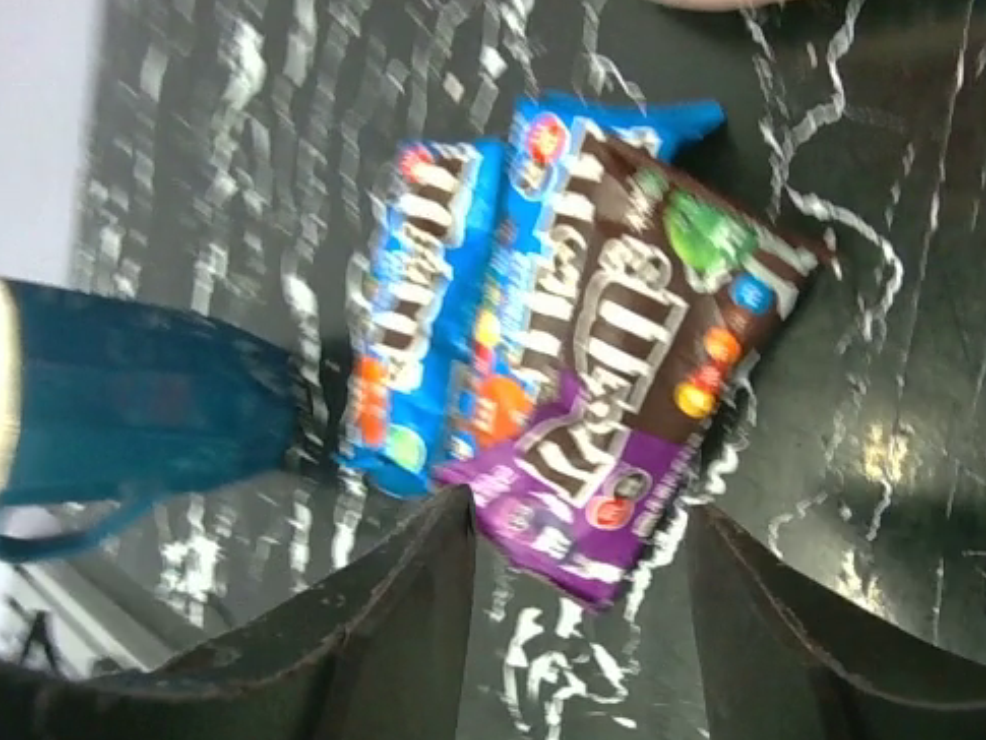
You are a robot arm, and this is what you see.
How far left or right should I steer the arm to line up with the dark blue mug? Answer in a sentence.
Centering the tool tip on the dark blue mug calls for a sideways translation of 17.2 cm left.
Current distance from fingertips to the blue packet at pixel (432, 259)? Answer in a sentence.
The gap from the gripper tips to the blue packet at pixel (432, 259) is around 13.8 cm.
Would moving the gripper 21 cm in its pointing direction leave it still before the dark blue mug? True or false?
false
